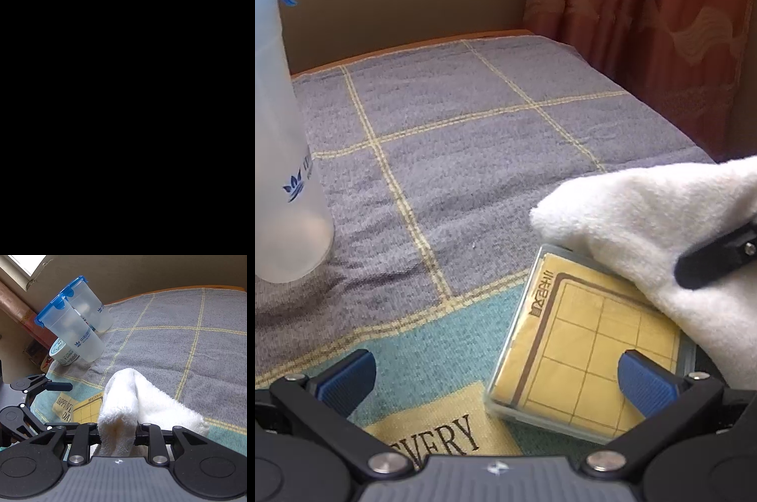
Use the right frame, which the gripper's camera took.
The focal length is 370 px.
Judging from the image, how far is the towel-covered table seen at column 451, row 139 from pixel column 416, row 190? Use inches. A rough figure will do.
Answer:
about 3 inches
Along the viewing direction, how far away is the towel-covered table seen at column 451, row 139? Use inches. A rough figure will do.
Answer:
about 11 inches
Is pixel column 416, row 190 nearer the camera than pixel column 741, row 349 is?
Answer:
no
Given pixel column 350, row 435 and pixel column 591, row 256, return the one farther from the camera.
Answer:
pixel column 591, row 256
